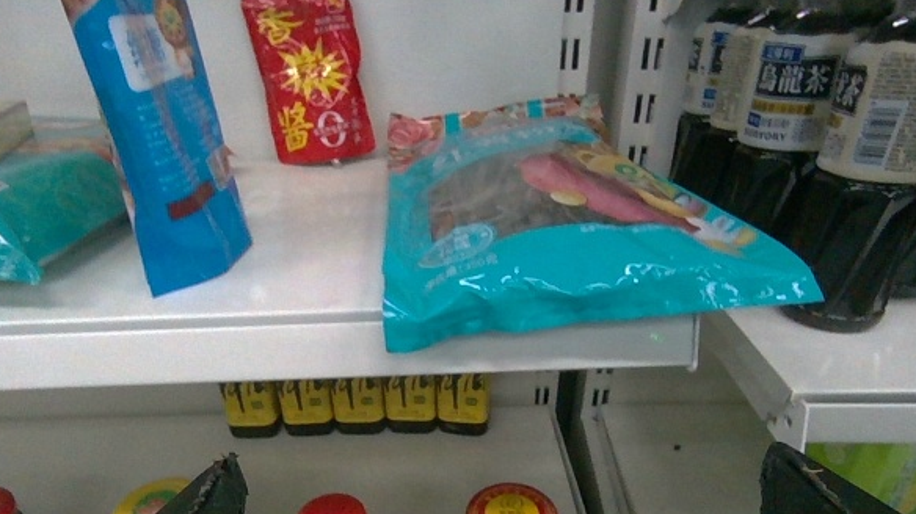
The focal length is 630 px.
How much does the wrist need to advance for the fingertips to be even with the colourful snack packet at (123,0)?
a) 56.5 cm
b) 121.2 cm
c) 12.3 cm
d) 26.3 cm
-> d) 26.3 cm
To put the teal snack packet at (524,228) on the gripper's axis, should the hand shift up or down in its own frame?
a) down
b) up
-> a) down
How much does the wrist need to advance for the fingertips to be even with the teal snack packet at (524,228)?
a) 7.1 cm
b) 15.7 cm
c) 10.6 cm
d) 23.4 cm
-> d) 23.4 cm
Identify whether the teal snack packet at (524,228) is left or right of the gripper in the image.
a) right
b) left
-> a) right
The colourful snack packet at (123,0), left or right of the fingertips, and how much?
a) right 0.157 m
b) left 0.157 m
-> b) left 0.157 m
